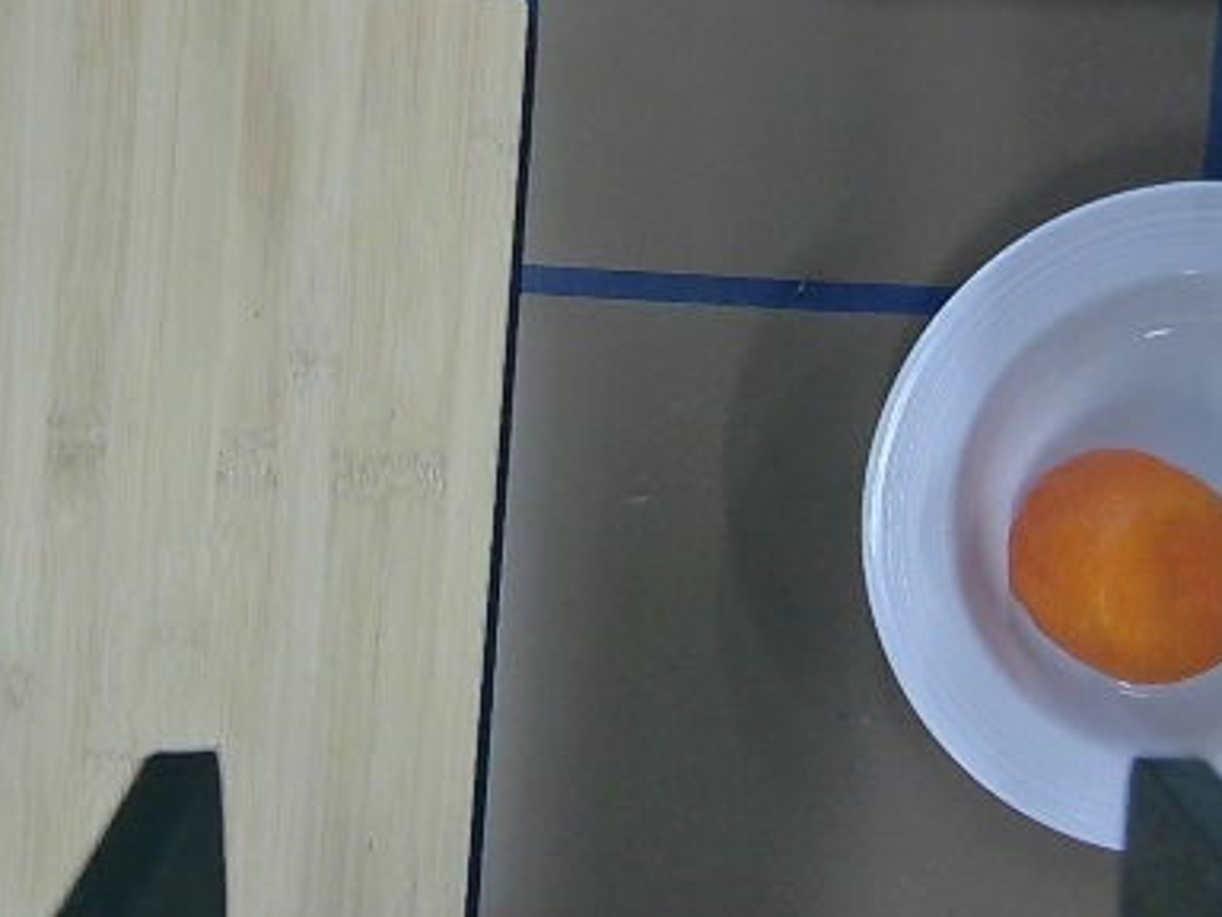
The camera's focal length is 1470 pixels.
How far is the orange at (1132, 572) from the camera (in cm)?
46.9
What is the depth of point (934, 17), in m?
0.503
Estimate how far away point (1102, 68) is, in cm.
50.5
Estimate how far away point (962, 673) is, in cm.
49.4
